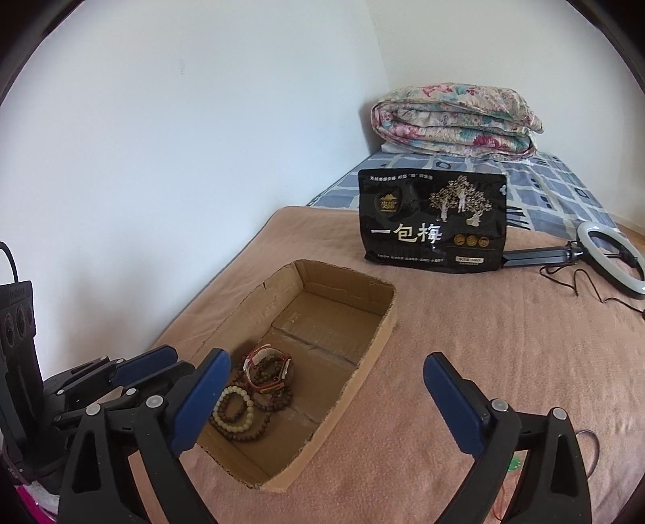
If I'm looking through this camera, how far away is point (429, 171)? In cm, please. 31.0 cm
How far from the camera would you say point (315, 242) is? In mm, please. 503 mm
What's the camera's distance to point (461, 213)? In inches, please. 12.6 in
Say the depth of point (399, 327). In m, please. 0.305 m
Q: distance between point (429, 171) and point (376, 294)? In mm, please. 194 mm
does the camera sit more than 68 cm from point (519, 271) No
